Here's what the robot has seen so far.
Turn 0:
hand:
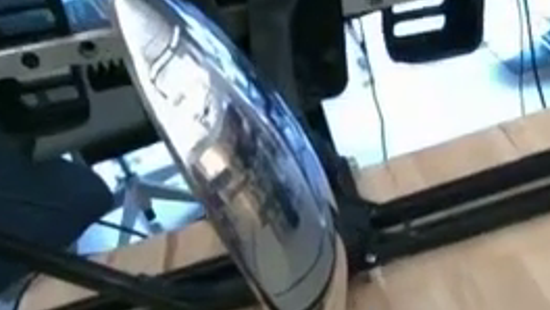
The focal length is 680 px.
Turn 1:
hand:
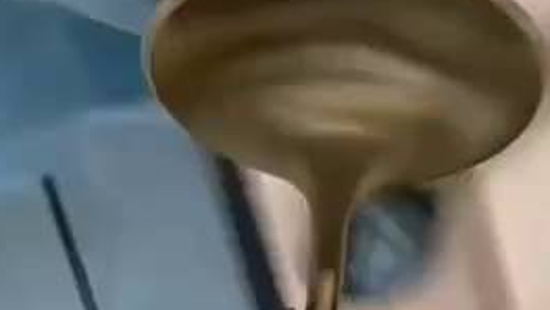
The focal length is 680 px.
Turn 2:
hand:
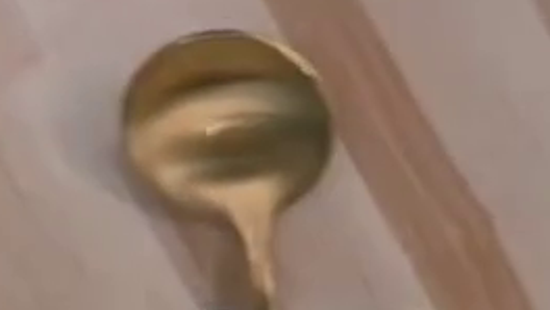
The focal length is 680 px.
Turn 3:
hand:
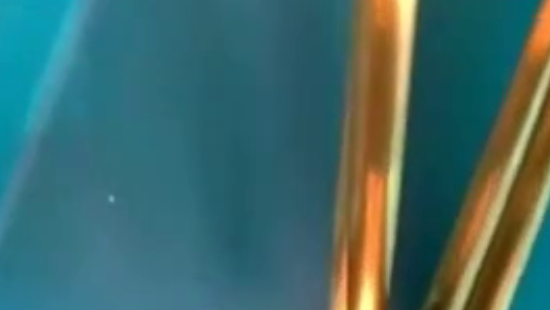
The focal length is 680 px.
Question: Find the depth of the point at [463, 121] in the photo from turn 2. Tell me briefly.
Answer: Its depth is about 13.5 cm.

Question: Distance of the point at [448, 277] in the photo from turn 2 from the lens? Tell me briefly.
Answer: The point at [448, 277] in the photo from turn 2 sits about 13.7 cm away.

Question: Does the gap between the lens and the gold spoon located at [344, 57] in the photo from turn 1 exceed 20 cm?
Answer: No.

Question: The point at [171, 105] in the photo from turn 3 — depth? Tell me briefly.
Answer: About 10.6 cm.

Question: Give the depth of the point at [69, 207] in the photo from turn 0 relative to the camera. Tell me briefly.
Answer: That's 180.0 cm.

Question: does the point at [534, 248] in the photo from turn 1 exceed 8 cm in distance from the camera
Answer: Yes.

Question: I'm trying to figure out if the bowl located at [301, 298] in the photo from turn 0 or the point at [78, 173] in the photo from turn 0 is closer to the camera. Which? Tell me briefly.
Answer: That's the bowl located at [301, 298] in the photo from turn 0.

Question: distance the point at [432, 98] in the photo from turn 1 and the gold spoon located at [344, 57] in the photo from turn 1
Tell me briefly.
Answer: They're about 1.4 cm apart.

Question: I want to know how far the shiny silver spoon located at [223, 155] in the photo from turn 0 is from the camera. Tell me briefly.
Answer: The depth is 8.9 cm.

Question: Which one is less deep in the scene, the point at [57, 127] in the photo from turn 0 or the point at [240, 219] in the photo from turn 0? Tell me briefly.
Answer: Going with the point at [240, 219] in the photo from turn 0.

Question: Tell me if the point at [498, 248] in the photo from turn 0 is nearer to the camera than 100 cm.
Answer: Yes.

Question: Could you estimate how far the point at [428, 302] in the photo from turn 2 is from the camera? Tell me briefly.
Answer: Its depth is about 13.8 cm.

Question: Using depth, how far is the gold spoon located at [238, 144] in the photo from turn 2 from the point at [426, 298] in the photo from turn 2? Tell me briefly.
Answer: ~5.0 cm

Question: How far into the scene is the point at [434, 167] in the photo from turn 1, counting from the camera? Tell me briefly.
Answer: Approximately 10.2 cm.

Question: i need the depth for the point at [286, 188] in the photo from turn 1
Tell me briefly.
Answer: About 25.6 cm.

